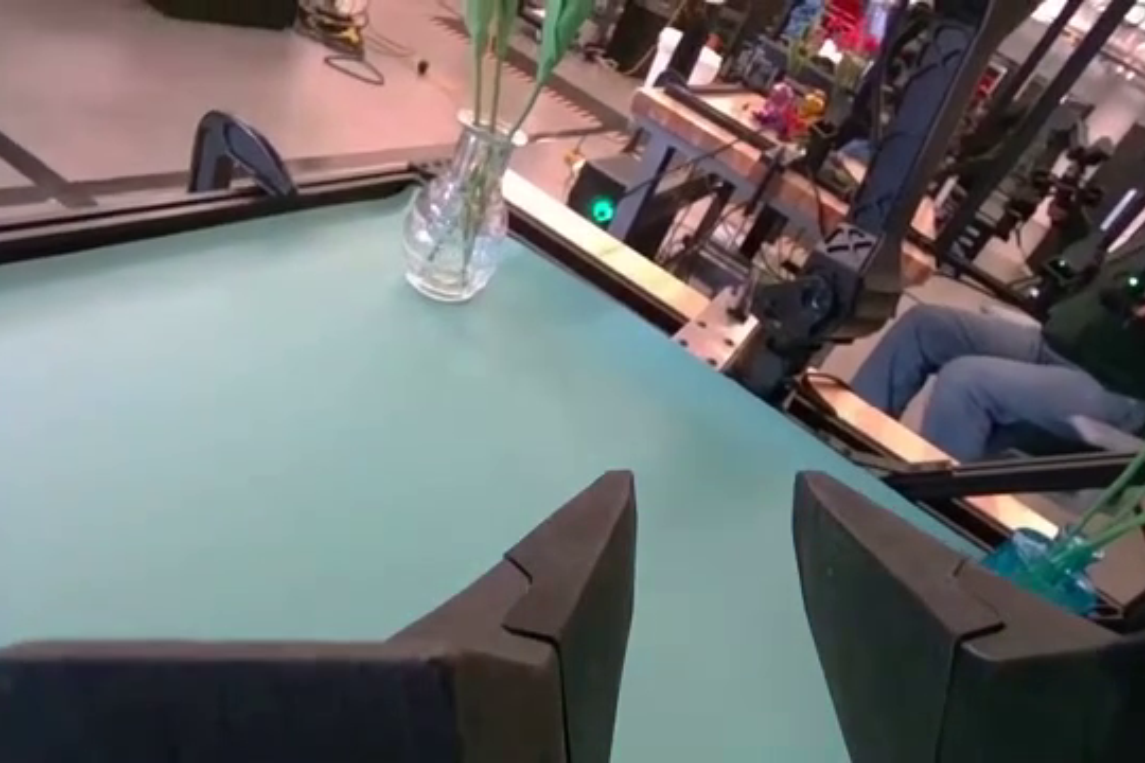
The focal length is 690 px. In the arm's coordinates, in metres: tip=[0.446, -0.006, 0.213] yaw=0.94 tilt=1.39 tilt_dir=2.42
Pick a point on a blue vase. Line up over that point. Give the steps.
Blue vase: pixel (1044, 562)
Spot straight below the gripper: below the picture
Offset right in the picture ~ 0.334 m
Offset up in the picture ~ 0.244 m
Picture right, in the arm's axes = (cos(yaw), sin(yaw)) = (cos(0.94), sin(0.94)) = (0.590, 0.808)
Picture up, in the arm's axes = (-sin(yaw), cos(yaw)) = (-0.808, 0.590)
Move = offset right * picture right + offset up * picture up = 0.334 * (0.590, 0.808) + 0.244 * (-0.808, 0.590) = (0.000, 0.414) m
New position = tip + move = (0.446, -0.006) + (0.000, 0.414) = (0.446, 0.408) m
Distance to move = sqrt(0.000**2 + 0.414**2) = 0.414 m
Lined up already (within 0.02 m)? 0.414 >= 0.02, so no
